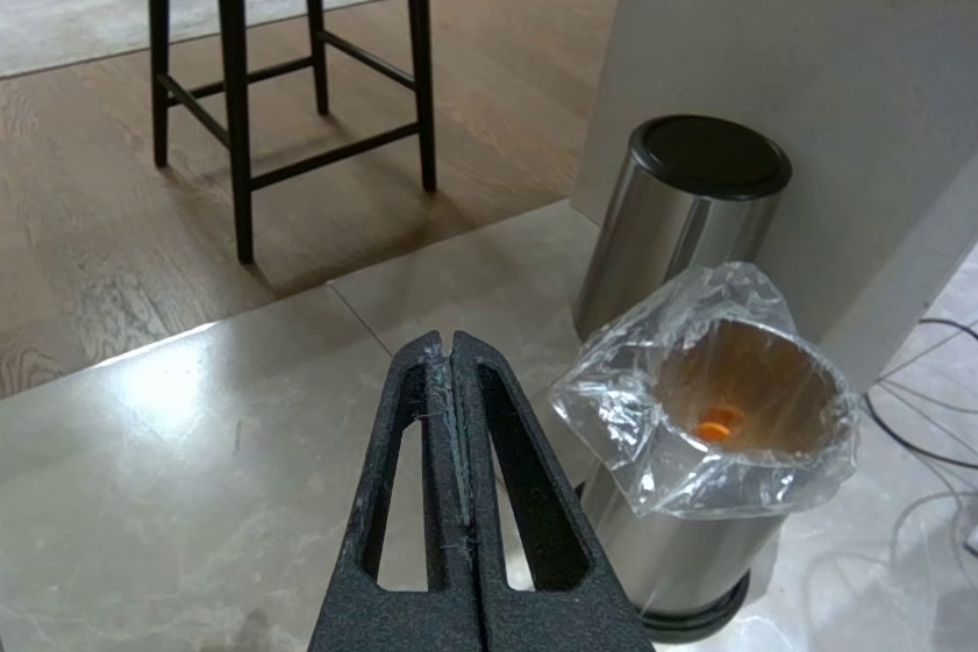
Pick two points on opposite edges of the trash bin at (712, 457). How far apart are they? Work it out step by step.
Actual size ≈ 26.5 cm
Edges: (617, 320), (769, 538)
Size in pixels = √((769 - 617)² + (538 - 320)²) = 266 px
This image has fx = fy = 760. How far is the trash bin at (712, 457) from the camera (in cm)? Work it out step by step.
Distance from the camera = focal length · actual size / size in pixels = 760 · 26.5 / 266 = 75.7 cm
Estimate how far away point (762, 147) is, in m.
0.971
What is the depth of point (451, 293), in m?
1.260
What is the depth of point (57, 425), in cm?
103.9
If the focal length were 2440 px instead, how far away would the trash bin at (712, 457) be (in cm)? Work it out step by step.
Distance from the camera = focal length · actual size / size in pixels = 2440 · 26.5 / 266 = 243.1 cm
